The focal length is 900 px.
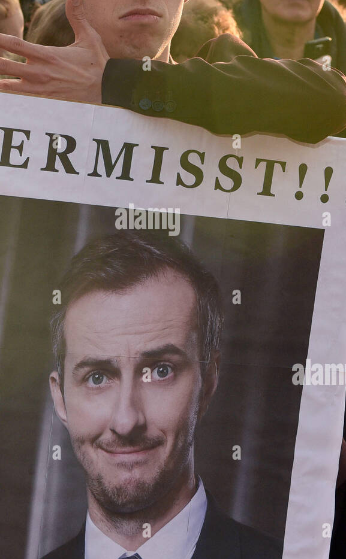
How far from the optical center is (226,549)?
1.84 metres

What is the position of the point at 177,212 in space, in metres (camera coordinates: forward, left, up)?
(1.76, -0.01, 0.13)

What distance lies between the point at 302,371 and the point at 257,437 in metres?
0.16

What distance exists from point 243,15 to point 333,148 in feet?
5.14

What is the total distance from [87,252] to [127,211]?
11cm

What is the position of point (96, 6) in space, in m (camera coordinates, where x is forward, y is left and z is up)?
(1.81, 0.16, 0.56)

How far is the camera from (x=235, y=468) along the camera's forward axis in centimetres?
182

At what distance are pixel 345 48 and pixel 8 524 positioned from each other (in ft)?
7.17

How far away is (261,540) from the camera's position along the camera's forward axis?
6.07 ft

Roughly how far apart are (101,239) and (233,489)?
57 cm

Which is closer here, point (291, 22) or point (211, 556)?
point (211, 556)

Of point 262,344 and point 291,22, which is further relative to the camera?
point 291,22

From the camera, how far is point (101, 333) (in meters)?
1.76

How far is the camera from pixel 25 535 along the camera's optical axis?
1727mm

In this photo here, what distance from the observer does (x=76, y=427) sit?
1.74 metres

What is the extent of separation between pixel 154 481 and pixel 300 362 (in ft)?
1.25

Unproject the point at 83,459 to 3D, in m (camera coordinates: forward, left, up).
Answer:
(1.75, 0.17, -0.35)

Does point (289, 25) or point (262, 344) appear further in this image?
point (289, 25)

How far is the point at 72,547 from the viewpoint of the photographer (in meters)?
1.75

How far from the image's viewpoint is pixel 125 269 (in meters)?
1.78

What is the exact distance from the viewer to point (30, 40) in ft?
8.49
